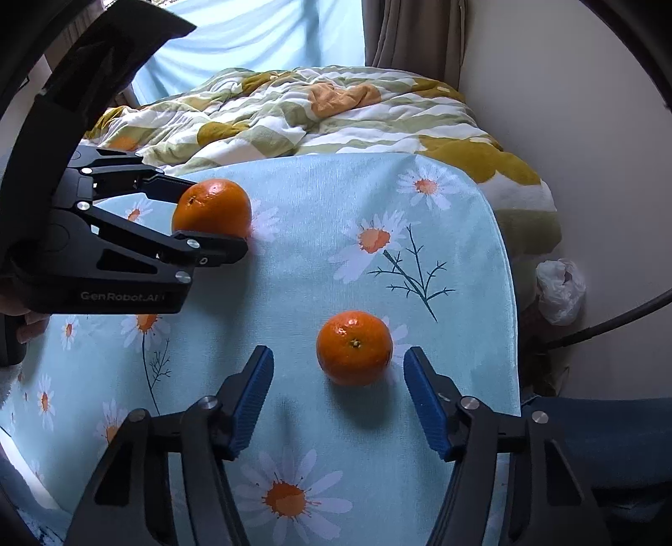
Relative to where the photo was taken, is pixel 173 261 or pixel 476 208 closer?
pixel 173 261

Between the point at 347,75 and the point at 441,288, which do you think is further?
the point at 347,75

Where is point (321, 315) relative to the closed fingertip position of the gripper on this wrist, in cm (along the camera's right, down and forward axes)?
(-0.9, -2.0, 2.0)

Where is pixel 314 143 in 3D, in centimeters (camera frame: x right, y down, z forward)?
(-5.1, -33.6, 53.4)

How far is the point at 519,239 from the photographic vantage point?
1.020 feet

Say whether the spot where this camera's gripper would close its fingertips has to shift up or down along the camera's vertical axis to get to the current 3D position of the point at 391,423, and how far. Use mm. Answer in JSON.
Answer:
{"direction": "down", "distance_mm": 35}

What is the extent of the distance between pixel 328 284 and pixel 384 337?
5.7 cm

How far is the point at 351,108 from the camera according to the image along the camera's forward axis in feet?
1.945

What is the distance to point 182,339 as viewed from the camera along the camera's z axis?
0.145 metres

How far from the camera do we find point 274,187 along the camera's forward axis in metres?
0.200

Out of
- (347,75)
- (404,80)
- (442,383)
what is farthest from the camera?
(347,75)

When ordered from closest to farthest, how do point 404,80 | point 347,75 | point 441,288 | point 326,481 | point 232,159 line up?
point 326,481 → point 441,288 → point 232,159 → point 404,80 → point 347,75

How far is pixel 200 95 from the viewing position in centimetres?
67.9

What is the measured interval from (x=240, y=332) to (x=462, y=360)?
0.132m

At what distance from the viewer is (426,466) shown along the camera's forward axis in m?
0.108

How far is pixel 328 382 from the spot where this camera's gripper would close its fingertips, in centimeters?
1.6

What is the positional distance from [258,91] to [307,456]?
103.3 cm

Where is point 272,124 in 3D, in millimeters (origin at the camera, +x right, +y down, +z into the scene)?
(-141, -362, 480)

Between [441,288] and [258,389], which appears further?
[441,288]

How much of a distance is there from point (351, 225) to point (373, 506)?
17.8cm

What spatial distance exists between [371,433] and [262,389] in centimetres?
6.3

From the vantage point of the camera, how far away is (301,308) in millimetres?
152

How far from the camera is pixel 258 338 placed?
14.5cm

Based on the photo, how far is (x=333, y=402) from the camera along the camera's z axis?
0.127 metres

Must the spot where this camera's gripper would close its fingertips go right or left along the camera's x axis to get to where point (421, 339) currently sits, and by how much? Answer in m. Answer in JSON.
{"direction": "right", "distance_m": 0.048}

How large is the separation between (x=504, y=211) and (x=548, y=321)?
347mm

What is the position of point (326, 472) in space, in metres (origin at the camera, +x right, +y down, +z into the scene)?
(-0.005, 0.097, 0.110)
